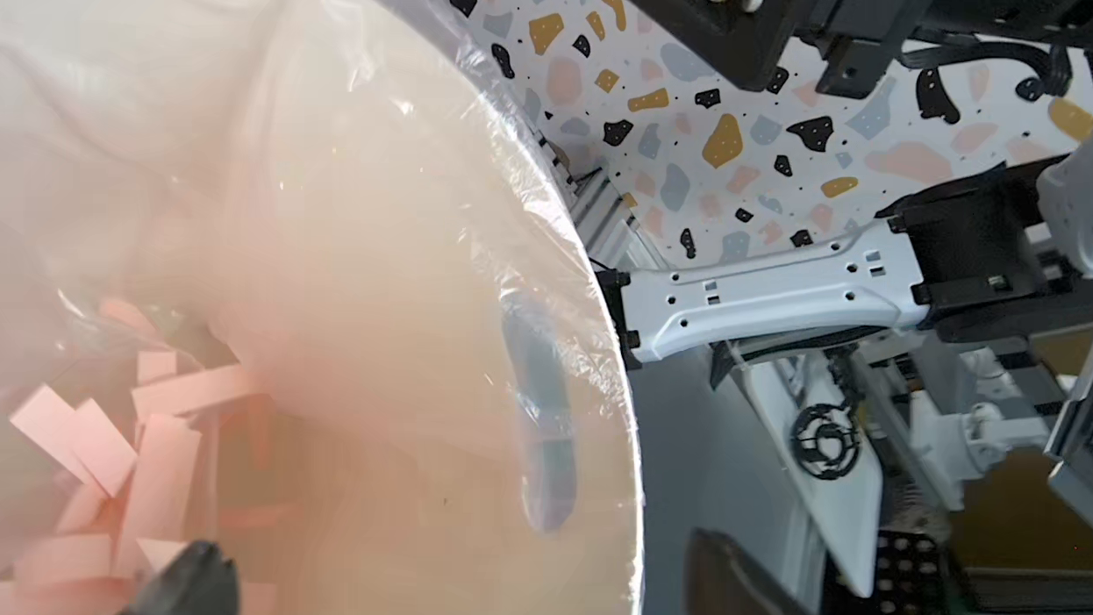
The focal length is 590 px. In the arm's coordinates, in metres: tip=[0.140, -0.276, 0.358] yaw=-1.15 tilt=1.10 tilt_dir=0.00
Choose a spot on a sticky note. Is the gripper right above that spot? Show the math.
Sticky note: pixel (43, 417)
Going straight down, the gripper lands at: (125, 564)
Gap right in the image ≈ -0.046 m
Gap up in the image ≈ 0.054 m
Image right, in the arm's axes = (cos(yaw), sin(yaw)) = (cos(-1.15), sin(-1.15)) = (0.408, -0.913)
Image up, in the arm's axes = (-sin(yaw), cos(yaw)) = (0.913, 0.408)
Move = gap right × image right + gap up × image up = -0.046 × (0.408, -0.913) + 0.054 × (0.913, 0.408) = (0.031, 0.064) m
Goal = tip + move = (0.140, -0.276) + (0.031, 0.064) = (0.171, -0.212) m
Distance to move = √(0.031² + 0.064²) = 0.071 m
Lined up (within 0.02 m)? 0.071 ≥ 0.02, so no
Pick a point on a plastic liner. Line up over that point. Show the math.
Plastic liner: pixel (31, 81)
Going straight down, the gripper lands at: (125, 564)
Gap right in the image ≈ -0.080 m
Gap up in the image ≈ 0.108 m
Image right, in the arm's axes = (cos(yaw), sin(yaw)) = (cos(-1.15), sin(-1.15)) = (0.408, -0.913)
Image up, in the arm's axes = (-sin(yaw), cos(yaw)) = (0.913, 0.408)
Move = gap right × image right + gap up × image up = -0.080 × (0.408, -0.913) + 0.108 × (0.913, 0.408) = (0.066, 0.117) m
Goal = tip + move = (0.140, -0.276) + (0.066, 0.117) = (0.206, -0.159) m
Distance to move = √(0.066² + 0.117²) = 0.134 m
Already lined up (within 0.02 m)? 0.134 ≥ 0.02, so no
